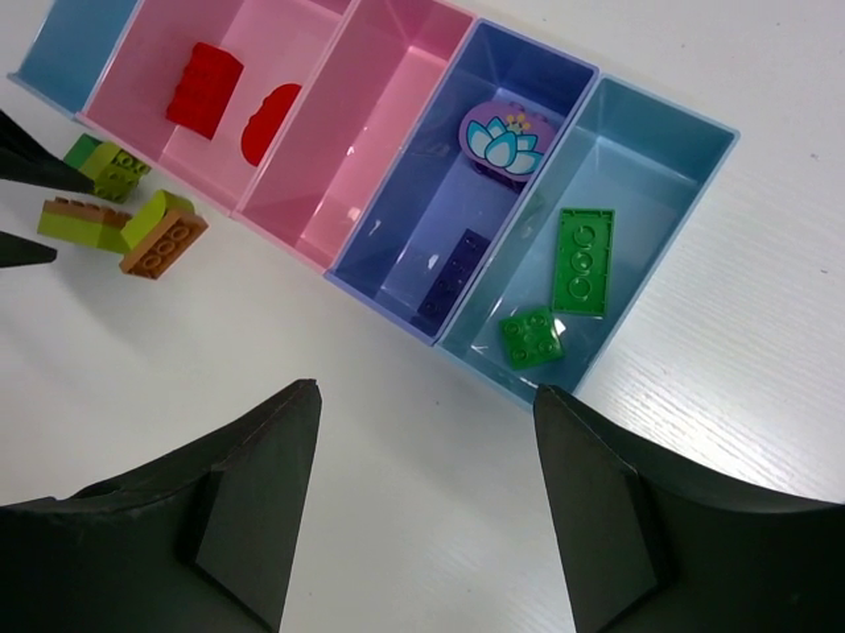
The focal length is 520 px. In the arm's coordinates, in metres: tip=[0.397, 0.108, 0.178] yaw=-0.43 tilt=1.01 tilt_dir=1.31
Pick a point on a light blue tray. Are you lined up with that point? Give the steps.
Light blue tray: pixel (60, 46)
Spot straight below the gripper: (505, 393)
Gap right in the image ≈ -0.316 m
Gap up in the image ≈ 0.259 m
Image right, in the arm's axes = (cos(yaw), sin(yaw)) = (cos(-0.43), sin(-0.43)) = (0.909, -0.417)
Image up, in the arm's axes = (-sin(yaw), cos(yaw)) = (0.417, 0.909)
Move = gap right · image right + gap up · image up = -0.316 · (0.909, -0.417) + 0.259 · (0.417, 0.909) = (-0.179, 0.367) m
Goal = tip + move = (0.397, 0.108) + (-0.179, 0.367) = (0.218, 0.475) m
Distance to move = √((-0.179)² + 0.367²) = 0.408 m
Lined up (within 0.02 m)? 0.408 ≥ 0.02, so no
